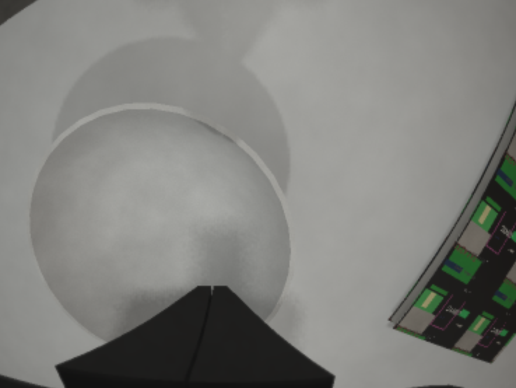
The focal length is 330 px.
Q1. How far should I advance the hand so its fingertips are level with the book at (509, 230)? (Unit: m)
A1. I'd say 0.083m.

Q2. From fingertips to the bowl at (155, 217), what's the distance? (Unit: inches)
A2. Looks like 4.4in.

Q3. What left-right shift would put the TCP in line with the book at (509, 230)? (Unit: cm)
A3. Probably 23.1cm to the right.

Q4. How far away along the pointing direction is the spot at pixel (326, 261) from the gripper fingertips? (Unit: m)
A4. Close to 0.101m.

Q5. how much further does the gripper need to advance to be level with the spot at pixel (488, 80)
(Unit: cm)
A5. Looks like 9.7cm.

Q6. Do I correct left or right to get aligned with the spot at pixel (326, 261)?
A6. The spot at pixel (326, 261)? right.

